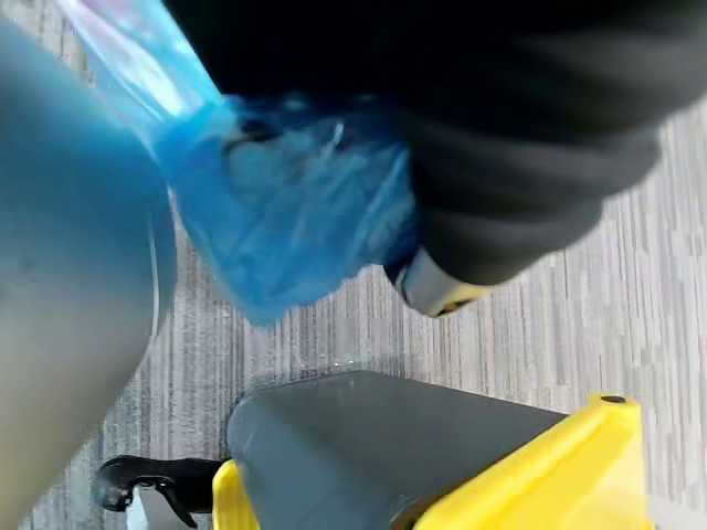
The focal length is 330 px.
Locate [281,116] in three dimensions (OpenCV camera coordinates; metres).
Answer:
(-0.020, -0.038, 0.080)

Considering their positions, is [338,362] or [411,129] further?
[338,362]

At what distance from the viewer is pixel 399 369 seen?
2.242 ft

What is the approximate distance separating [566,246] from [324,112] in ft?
0.20

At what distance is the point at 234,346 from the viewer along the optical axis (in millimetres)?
545

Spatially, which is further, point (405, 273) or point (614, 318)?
point (614, 318)

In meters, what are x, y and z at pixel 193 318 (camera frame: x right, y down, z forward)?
(-0.268, 0.069, 0.521)

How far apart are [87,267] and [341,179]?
0.374 feet

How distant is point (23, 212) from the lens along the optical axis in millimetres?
110

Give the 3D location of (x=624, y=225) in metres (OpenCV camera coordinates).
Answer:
(0.859, -0.161, 1.110)

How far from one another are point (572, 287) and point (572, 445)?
862 mm

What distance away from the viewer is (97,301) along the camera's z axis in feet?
0.44

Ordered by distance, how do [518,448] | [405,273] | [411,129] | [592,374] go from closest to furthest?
[411,129] < [405,273] < [518,448] < [592,374]

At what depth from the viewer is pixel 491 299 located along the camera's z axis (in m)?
0.81

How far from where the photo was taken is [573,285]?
0.96m

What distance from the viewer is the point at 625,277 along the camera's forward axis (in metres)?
1.11

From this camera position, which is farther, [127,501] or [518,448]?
[127,501]

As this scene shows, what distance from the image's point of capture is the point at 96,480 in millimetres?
460

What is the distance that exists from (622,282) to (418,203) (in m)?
1.32

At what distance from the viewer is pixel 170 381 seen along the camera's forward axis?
0.50 m

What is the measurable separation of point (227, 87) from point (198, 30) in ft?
0.05

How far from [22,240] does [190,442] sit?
50.7 centimetres

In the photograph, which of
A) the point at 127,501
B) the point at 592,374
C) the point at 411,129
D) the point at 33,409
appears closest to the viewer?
the point at 411,129
